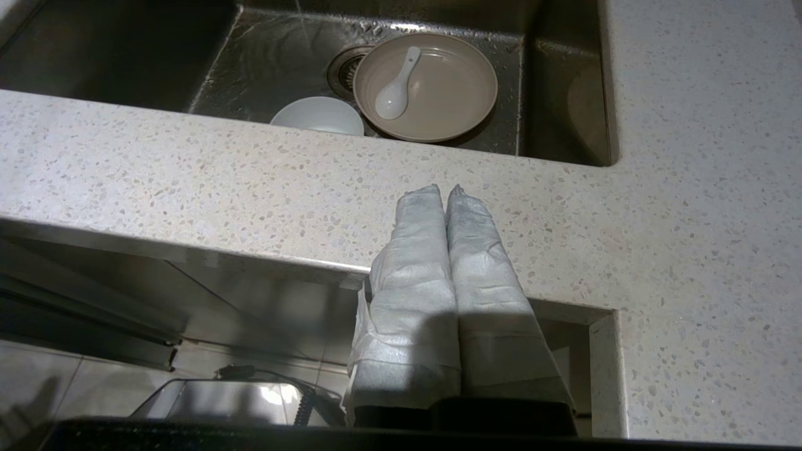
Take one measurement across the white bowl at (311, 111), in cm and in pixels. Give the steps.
Actual size ≈ 10.8 cm
Opposite edges: (282, 108), (361, 118)
Apparent size = √((361 − 282)² + (118 − 108)²) = 80 px
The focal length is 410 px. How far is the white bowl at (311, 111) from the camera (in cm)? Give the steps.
Depth = focal length × actual size / apparent size = 410 × 10.8 / 80 = 55.4 cm
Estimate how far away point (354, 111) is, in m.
0.537
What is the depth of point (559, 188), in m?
0.281
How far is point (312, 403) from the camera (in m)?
0.792
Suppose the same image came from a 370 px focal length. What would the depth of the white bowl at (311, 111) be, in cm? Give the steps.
Depth = focal length × actual size / apparent size = 370 × 10.8 / 80 = 50.0 cm
